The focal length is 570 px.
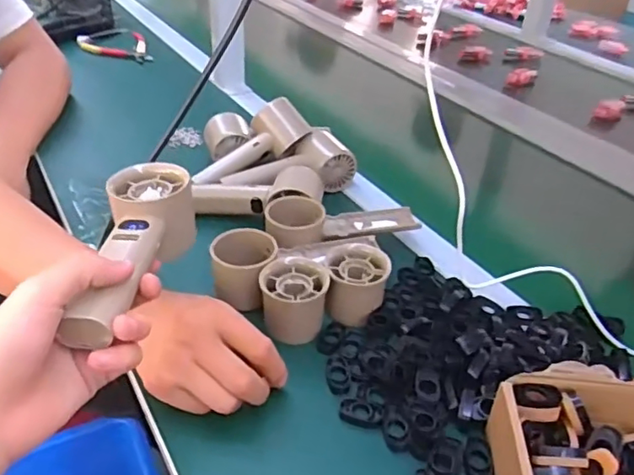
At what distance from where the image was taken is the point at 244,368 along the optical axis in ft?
1.286

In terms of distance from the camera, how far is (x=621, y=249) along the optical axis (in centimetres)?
133.6

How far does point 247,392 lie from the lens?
0.395 m

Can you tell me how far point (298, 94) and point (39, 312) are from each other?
8.094ft

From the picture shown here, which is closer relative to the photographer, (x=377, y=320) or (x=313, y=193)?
(x=377, y=320)

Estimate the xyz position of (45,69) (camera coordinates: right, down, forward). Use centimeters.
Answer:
(-37.6, -23.3, 78.6)

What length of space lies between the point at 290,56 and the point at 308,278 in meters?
2.278

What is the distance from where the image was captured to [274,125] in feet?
2.169

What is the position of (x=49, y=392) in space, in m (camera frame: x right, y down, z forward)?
(-0.140, 0.082, 0.298)

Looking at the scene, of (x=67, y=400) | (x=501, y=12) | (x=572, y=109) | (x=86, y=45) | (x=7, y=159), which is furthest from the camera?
(x=501, y=12)

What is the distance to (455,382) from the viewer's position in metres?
0.430

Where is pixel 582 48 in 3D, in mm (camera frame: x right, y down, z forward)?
(548, -391, 1176)

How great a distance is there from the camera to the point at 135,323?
0.315 m

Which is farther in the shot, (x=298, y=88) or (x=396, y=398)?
(x=298, y=88)

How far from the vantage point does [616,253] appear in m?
1.348

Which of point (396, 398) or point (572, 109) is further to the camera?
point (572, 109)

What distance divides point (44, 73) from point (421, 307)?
0.616m

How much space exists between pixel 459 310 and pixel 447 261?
7.7 centimetres

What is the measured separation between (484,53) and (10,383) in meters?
1.038

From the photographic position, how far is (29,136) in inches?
27.67

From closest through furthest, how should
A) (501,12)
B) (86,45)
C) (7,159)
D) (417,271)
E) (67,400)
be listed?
1. (67,400)
2. (417,271)
3. (7,159)
4. (86,45)
5. (501,12)

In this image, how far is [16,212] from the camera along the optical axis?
0.469 meters

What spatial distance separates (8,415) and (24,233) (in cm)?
23.0
